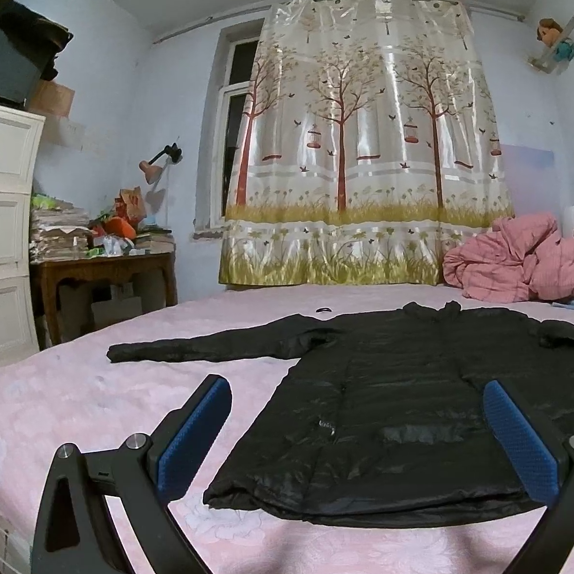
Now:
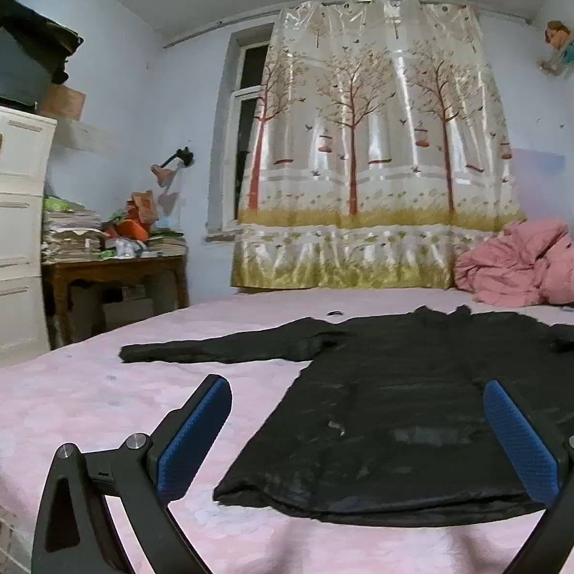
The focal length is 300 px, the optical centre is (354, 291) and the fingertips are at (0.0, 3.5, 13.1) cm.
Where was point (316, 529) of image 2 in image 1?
[310, 531]
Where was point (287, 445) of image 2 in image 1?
[278, 446]
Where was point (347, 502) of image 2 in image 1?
[339, 503]
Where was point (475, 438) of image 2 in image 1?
[468, 435]
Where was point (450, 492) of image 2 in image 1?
[444, 492]
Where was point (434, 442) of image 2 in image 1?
[426, 440]
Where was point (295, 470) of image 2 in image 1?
[286, 472]
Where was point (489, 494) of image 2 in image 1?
[483, 493]
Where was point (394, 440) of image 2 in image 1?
[385, 439]
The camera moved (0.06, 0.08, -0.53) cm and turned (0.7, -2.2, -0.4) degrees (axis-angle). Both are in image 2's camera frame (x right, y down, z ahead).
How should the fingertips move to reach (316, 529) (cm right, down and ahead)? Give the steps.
Same point in image 1: (310, 531)
Lens distortion: too large to triangulate
Estimated depth ≈ 16.5 cm
Right of the camera ≈ -2.7 cm
Down from the camera ≈ 17.2 cm
Offset = (right, down, depth) − fingertips = (-2.7, 17.2, 16.5) − (0.0, 3.5, 13.1) = (-2.7, 13.7, 3.4) cm
Is that point where the fingertips would close? no
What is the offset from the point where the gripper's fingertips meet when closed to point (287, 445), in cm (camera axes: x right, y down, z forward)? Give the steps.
Same point in image 1: (278, 446)
Lens distortion: too large to triangulate
Estimated depth ≈ 25.7 cm
Right of the camera ≈ -6.4 cm
Down from the camera ≈ 14.8 cm
Offset = (right, down, depth) − fingertips = (-6.4, 14.8, 25.7) − (0.0, 3.5, 13.1) = (-6.4, 11.3, 12.6) cm
Is that point where the fingertips would close? no
